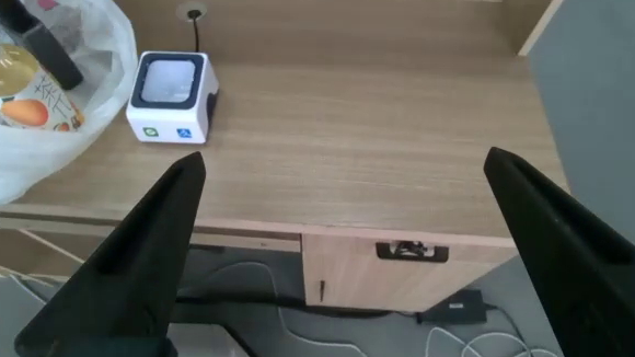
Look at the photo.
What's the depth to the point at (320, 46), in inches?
23.9in.
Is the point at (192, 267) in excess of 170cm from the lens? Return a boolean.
False
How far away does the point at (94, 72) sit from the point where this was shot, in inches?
21.5in.
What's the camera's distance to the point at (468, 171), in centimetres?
50.0cm.
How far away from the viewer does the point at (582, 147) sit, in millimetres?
1444mm.
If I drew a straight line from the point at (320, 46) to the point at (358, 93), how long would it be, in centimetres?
12.0cm.
